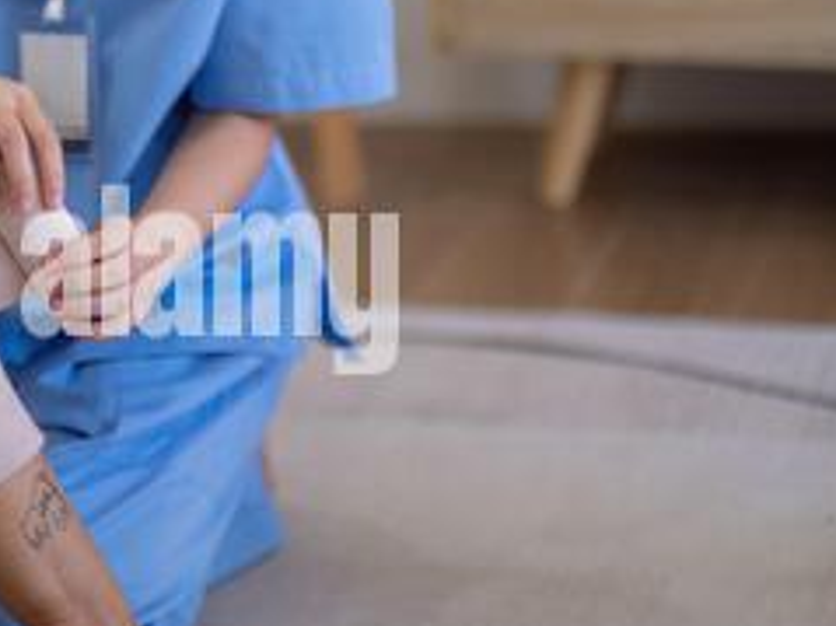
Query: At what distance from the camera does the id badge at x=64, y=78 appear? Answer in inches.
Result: 129 inches.
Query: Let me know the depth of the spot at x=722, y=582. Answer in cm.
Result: 356 centimeters.
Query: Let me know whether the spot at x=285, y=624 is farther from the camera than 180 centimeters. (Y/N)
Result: Y.
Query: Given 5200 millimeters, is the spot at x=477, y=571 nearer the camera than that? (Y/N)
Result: Y.
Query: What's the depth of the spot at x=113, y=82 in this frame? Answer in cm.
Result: 336 centimeters.
